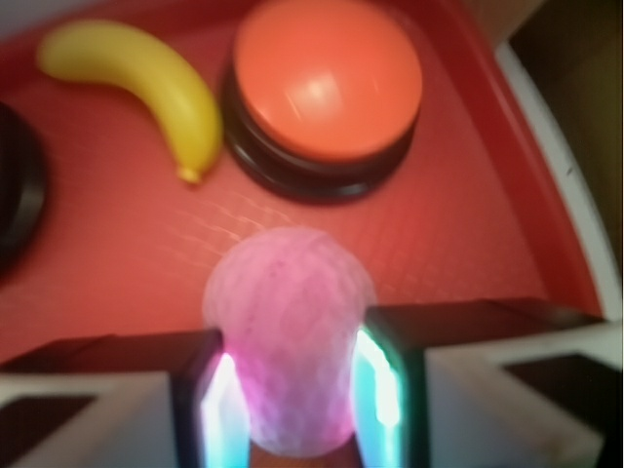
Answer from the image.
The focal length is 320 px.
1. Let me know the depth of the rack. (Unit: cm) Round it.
I'd need a view that shows the rack, and this one doesn't.
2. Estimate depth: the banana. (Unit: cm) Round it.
12 centimetres
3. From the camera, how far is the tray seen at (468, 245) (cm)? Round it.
15 centimetres
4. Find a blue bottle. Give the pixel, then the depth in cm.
I can't spot any blue bottle.
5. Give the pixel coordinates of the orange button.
(329, 80)
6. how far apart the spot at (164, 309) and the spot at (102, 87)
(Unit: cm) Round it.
11 centimetres
